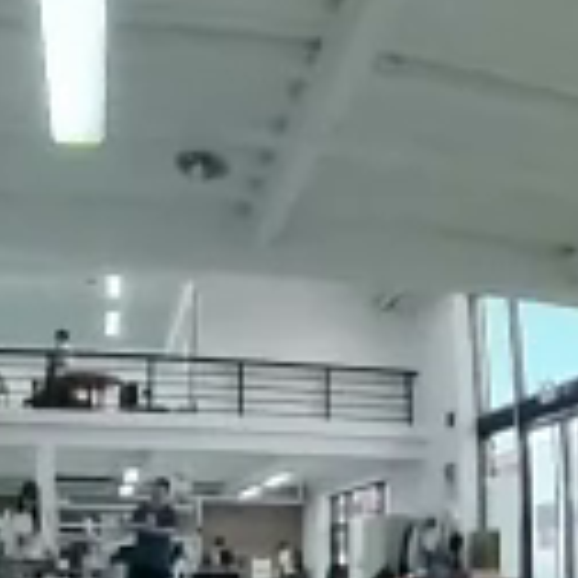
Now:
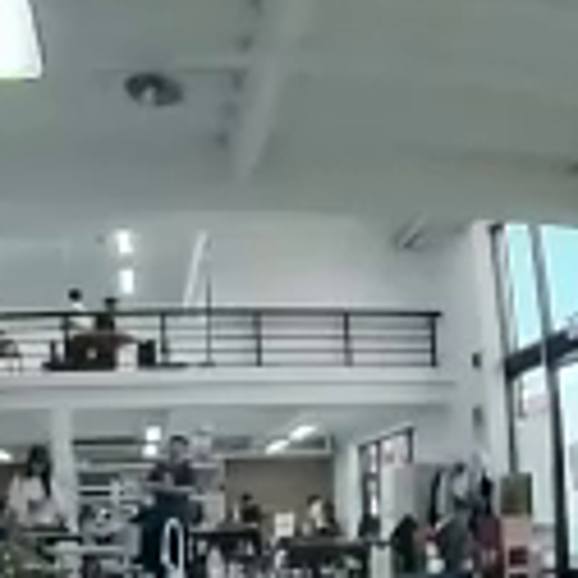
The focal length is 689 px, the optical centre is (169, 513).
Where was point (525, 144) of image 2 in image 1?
[520, 229]
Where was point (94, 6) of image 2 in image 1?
[154, 82]
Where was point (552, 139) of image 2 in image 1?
[545, 226]
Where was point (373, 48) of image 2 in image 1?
[394, 138]
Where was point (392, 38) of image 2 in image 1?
[412, 131]
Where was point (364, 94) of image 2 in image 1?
[380, 177]
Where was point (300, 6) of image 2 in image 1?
[339, 101]
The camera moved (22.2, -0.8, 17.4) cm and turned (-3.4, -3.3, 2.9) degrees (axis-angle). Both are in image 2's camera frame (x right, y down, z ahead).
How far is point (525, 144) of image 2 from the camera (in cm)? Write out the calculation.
Match in image 1: (520, 229)
Lens distortion: too large to triangulate
Depth ≈ 278.6 cm
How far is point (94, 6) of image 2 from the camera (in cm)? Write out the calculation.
Match in image 1: (154, 82)
Lens distortion: too large to triangulate
Depth ≈ 196.7 cm
